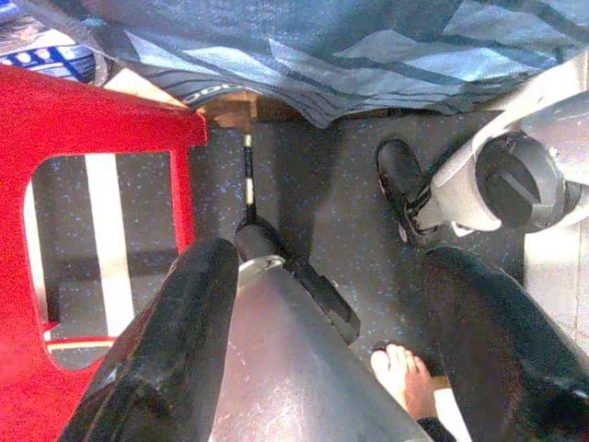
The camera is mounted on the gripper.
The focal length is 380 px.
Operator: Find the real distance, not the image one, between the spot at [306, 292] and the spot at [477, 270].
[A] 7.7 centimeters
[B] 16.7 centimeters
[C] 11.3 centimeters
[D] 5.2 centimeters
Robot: [B]
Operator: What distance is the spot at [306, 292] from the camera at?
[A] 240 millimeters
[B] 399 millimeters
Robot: [A]
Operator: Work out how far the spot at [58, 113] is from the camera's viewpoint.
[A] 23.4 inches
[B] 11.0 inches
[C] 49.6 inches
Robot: [B]
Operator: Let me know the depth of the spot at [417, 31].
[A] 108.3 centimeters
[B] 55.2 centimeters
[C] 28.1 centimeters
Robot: [C]
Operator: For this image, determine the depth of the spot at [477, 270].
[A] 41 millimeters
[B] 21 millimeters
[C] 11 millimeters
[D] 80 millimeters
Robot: [D]
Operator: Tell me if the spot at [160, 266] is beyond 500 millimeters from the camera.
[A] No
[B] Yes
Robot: [B]
